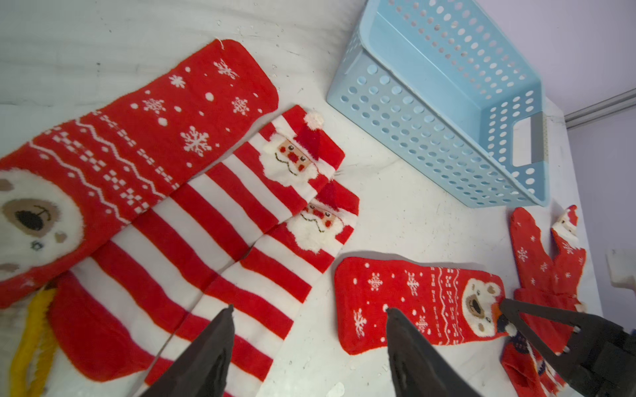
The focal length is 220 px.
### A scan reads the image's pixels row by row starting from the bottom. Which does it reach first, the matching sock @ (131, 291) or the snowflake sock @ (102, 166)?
the matching sock

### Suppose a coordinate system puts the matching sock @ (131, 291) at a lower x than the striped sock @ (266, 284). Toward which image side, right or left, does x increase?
right

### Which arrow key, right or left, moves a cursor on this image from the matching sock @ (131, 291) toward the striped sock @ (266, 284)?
right

